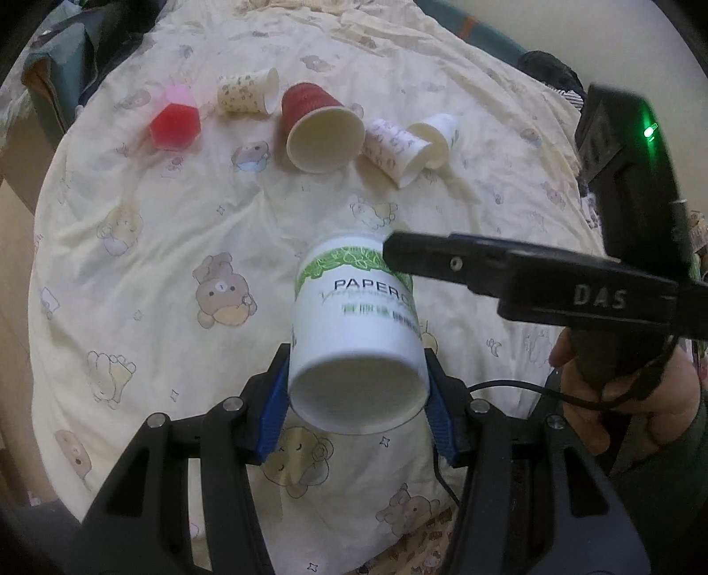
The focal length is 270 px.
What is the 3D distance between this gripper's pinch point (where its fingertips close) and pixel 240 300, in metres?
0.127

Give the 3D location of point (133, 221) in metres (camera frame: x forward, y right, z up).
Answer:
(0.203, -0.226, 0.063)

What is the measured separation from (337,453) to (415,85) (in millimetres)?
592

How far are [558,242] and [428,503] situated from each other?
1.414 ft

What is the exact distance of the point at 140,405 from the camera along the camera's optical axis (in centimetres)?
13.9

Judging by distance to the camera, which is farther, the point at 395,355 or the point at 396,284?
the point at 396,284

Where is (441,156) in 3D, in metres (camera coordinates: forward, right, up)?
(0.318, 0.112, 0.166)

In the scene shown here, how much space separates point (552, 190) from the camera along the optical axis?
0.432 metres

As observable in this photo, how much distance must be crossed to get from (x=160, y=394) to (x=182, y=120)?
11.03 inches

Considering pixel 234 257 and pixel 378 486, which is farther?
pixel 234 257

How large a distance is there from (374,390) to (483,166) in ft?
1.377

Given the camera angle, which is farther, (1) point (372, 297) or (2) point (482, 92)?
(2) point (482, 92)

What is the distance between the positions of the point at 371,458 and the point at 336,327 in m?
0.157

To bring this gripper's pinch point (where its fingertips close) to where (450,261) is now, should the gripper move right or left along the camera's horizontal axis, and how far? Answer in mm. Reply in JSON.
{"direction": "right", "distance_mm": 36}

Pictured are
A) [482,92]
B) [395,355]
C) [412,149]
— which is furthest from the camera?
[482,92]

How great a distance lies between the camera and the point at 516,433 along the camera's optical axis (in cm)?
6.4

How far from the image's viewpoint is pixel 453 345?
245 millimetres

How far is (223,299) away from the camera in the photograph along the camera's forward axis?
20.6 cm

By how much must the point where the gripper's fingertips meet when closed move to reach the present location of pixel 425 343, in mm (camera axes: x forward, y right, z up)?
(108, 64, -20)

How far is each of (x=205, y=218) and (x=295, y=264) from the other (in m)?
0.103

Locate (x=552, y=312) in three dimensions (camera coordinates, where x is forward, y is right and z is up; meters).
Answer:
(0.068, 0.061, -0.009)

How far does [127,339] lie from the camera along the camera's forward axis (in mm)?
162

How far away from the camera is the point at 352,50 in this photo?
0.452m

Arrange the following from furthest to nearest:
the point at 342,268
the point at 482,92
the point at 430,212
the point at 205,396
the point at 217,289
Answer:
the point at 482,92, the point at 430,212, the point at 217,289, the point at 205,396, the point at 342,268

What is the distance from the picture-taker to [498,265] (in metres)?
0.077

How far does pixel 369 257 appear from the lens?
0.118m

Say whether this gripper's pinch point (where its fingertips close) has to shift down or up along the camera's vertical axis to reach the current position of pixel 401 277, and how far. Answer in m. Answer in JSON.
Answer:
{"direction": "up", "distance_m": 0.038}
